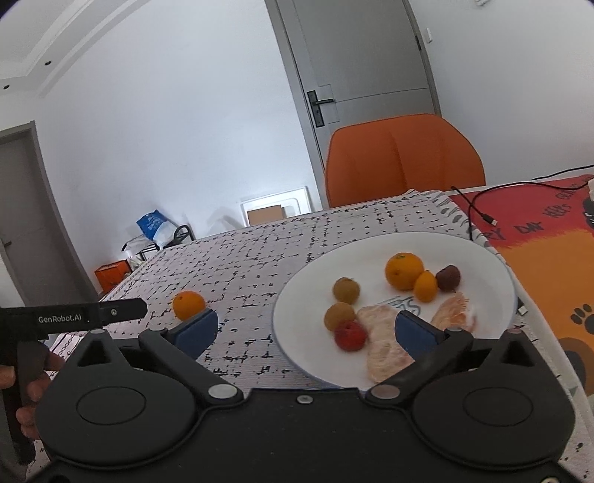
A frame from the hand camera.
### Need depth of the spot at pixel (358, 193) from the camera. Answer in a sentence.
In this image, the depth of the spot at pixel (358, 193) is roughly 72.8 centimetres.

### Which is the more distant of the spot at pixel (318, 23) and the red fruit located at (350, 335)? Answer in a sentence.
Of the spot at pixel (318, 23) and the red fruit located at (350, 335), the more remote from the camera is the spot at pixel (318, 23).

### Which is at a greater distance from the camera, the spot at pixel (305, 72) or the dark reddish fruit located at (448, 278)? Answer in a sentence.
Between the dark reddish fruit located at (448, 278) and the spot at pixel (305, 72), the one that lies farther from the camera is the spot at pixel (305, 72).

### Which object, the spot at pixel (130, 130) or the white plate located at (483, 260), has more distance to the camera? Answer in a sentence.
From the camera's viewpoint, the farther of the spot at pixel (130, 130) and the white plate located at (483, 260) is the spot at pixel (130, 130).

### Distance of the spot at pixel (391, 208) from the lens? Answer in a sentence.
The distance from the camera to the spot at pixel (391, 208) is 47.2 centimetres.

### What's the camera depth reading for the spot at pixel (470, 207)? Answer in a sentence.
The scene depth at the spot at pixel (470, 207) is 37.0 centimetres.

